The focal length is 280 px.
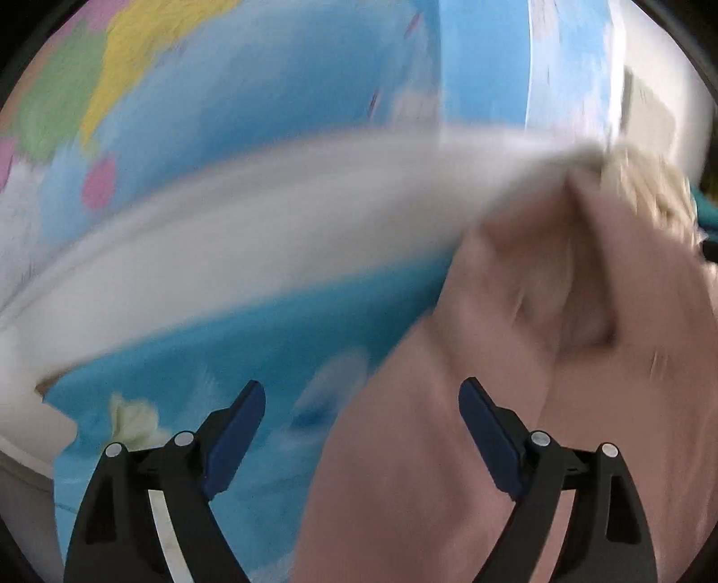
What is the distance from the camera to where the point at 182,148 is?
0.087 metres

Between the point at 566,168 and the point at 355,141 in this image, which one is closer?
the point at 355,141

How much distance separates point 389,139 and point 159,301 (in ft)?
0.519

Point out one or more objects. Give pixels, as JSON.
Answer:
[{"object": "crumpled dusty-pink cloth garment", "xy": [561, 359]}]

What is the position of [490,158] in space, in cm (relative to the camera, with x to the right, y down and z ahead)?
(7.8, -9.0, 13.4)

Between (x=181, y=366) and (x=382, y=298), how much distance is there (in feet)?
0.490

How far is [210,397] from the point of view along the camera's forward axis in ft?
0.569

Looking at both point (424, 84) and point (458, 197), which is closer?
point (424, 84)

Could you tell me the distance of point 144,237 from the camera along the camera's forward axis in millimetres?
107

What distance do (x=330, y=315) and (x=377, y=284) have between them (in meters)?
0.036

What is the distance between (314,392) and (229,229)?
126 mm

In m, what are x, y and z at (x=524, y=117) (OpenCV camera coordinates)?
(0.100, -0.117, 0.115)

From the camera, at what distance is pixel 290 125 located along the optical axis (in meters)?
0.097

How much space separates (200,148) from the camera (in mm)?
90

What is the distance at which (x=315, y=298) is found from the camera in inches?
6.74

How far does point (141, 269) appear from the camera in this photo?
0.386ft

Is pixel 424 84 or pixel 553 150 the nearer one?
pixel 424 84

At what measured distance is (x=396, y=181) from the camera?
0.132 meters
